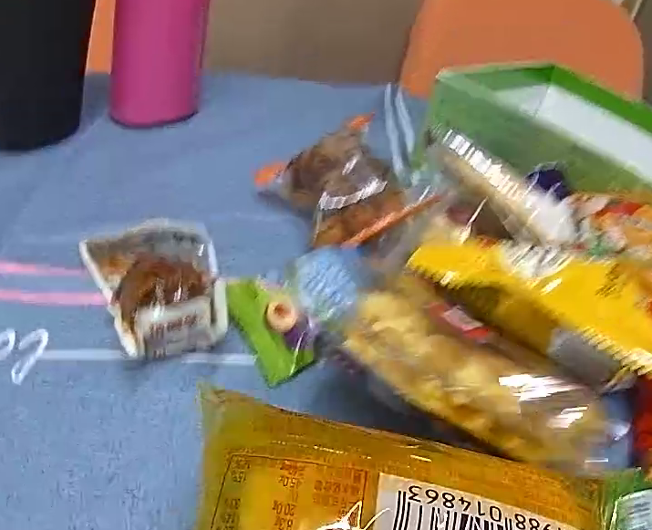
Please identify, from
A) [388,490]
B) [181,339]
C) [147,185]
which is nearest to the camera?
[388,490]

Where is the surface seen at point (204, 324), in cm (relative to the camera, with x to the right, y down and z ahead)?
(-4.4, 2.0, 19.9)

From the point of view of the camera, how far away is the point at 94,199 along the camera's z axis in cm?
29.0

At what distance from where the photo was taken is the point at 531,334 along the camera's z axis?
0.551ft

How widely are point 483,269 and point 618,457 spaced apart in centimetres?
9.4

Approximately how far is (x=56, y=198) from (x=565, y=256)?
25.6 cm

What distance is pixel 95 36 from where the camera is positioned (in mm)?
756

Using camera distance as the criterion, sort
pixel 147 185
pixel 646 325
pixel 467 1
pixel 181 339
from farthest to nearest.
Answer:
1. pixel 467 1
2. pixel 147 185
3. pixel 181 339
4. pixel 646 325

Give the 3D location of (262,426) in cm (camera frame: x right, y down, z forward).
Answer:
(-1.3, 3.0, 10.4)

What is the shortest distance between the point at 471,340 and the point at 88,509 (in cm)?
12.8

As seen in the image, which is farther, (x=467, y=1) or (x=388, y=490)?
(x=467, y=1)

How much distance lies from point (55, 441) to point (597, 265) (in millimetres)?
190

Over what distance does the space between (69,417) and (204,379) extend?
0.052 metres

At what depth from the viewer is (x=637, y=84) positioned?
2.411 ft

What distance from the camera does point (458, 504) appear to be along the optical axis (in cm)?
8.7

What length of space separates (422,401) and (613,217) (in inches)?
6.99

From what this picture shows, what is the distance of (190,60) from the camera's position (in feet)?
1.193

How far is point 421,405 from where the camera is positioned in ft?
0.478

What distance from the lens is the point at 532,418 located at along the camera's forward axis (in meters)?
0.136

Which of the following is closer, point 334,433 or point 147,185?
point 334,433

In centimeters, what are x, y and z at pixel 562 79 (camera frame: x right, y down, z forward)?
(20.2, -18.0, 46.3)

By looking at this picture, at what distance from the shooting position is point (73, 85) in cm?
33.8

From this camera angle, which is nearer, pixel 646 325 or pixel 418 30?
pixel 646 325
